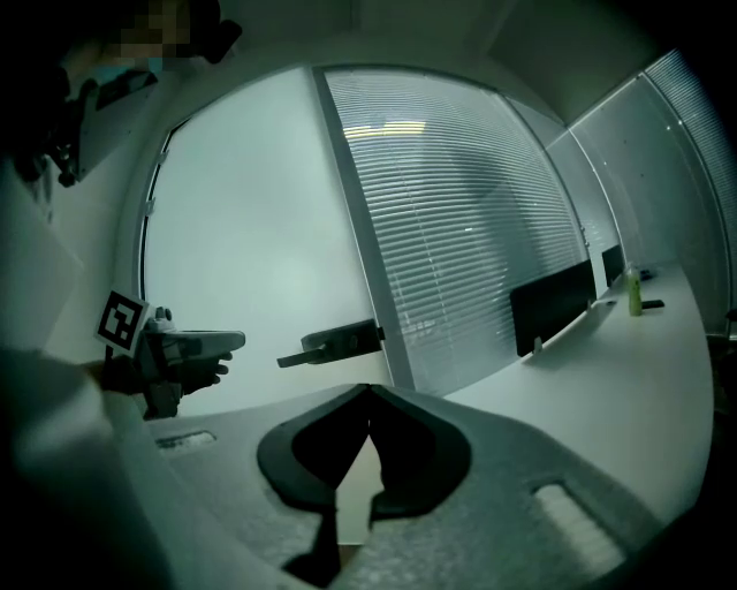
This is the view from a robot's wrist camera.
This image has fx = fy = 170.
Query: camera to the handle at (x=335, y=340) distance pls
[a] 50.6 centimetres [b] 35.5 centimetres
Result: b
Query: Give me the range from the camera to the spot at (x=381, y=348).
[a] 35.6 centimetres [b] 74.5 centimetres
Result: a
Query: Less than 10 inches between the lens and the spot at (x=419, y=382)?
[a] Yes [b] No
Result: b
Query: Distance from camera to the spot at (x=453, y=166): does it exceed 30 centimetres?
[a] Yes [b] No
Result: a
